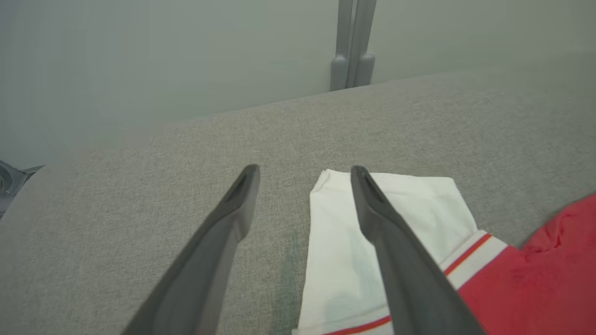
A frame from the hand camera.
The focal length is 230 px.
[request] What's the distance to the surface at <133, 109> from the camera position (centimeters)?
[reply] I'd say 55.4 centimeters.
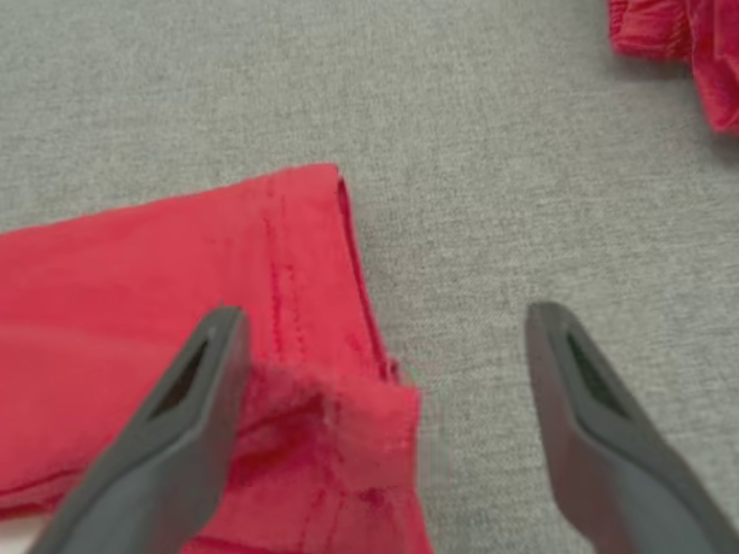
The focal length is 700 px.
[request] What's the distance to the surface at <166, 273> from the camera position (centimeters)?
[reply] I'd say 17.1 centimeters.
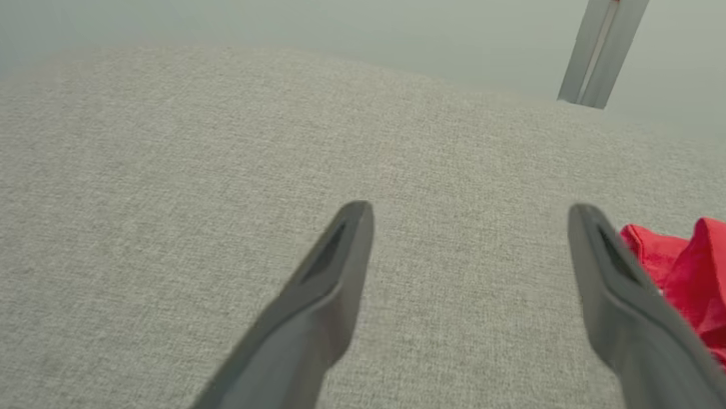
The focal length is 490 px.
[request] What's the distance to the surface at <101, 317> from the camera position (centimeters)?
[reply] I'd say 21.5 centimeters.
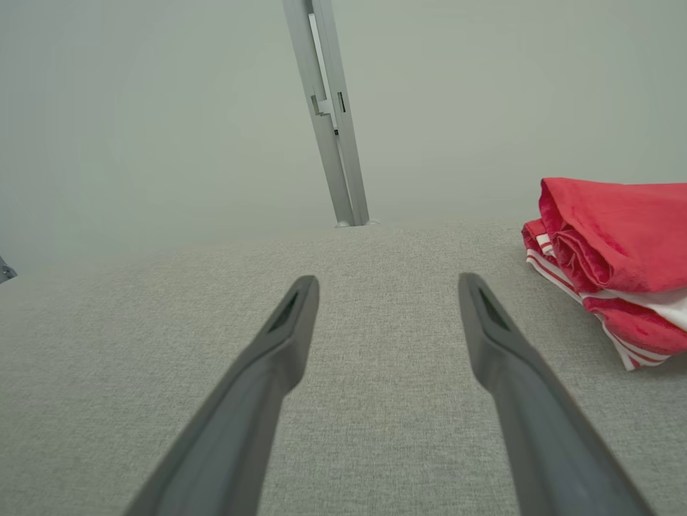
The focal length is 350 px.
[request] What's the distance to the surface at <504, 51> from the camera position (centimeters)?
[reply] I'd say 56.5 centimeters.
